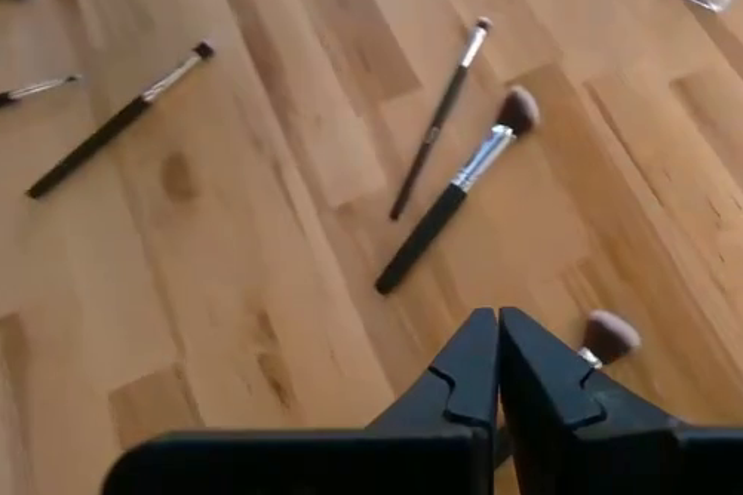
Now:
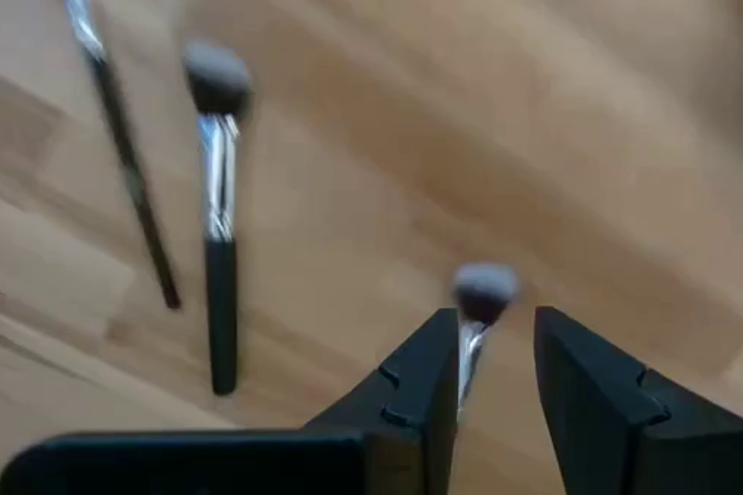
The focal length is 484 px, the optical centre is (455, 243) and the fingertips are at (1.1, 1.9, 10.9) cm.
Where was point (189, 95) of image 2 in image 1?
[494, 111]
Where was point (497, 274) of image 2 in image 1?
[625, 326]
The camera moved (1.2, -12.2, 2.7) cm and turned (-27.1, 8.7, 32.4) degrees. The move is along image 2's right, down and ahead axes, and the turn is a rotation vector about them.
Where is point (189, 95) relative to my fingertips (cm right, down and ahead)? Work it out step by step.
Same point in image 1: (494, 111)
Lens distortion: small
Corrected for the turn = (494, 111) rotated by (27.1, -8.7, -32.4) degrees = (244, -164)
Disparity in y = -164 − 95 = -259 px
Pixels from centre = -164 − 243 = -407 px
Depth = (focal length × move down − pixels from centre × move ahead) / disparity = (484 × (-12.2) − (-407) × 2.7) / (-259) = (-5904.8 − (-1098.9)) / (-259) = -4805.9 / (-259) = 18.6 cm
Right of the camera = (x − centre x) × depth / focal length = (189 − 455) × 18.6 / 484 = -10.2 cm
Down from the camera = (y − centre y) × depth / focal length = (95 − 243) × 18.6 / 484 = -5.7 cm
Offset = (right, down, depth) − fingertips = (-10.2, -5.7, 18.6) − (1.1, 1.9, 10.9) = (-11.3, -7.6, 7.7) cm
Is that point where the fingertips would close? no
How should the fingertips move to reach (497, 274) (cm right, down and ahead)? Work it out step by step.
Same point in image 1: (625, 326)
Lens distortion: small
Corrected for the turn = (625, 326) rotated by (27.1, -8.7, -32.4) degrees = (510, 16)
Disparity in y = 16 − 274 = -258 px
Pixels from centre = 16 − 243 = -227 px
Depth = (focal length × move down − pixels from centre × move ahead) / disparity = (484 × (-12.2) − (-227) × 2.7) / (-258) = (-5904.8 − (-612.9)) / (-258) = -5291.9 / (-258) = 20.5 cm
Right of the camera = (x − centre x) × depth / focal length = (497 − 455) × 20.5 / 484 = 1.8 cm
Down from the camera = (y − centre y) × depth / focal length = (274 − 243) × 20.5 / 484 = 1.3 cm
Offset = (right, down, depth) − fingertips = (1.8, 1.3, 20.5) − (1.1, 1.9, 10.9) = (0.7, -0.6, 9.6) cm
Is that point where the fingertips would close? no
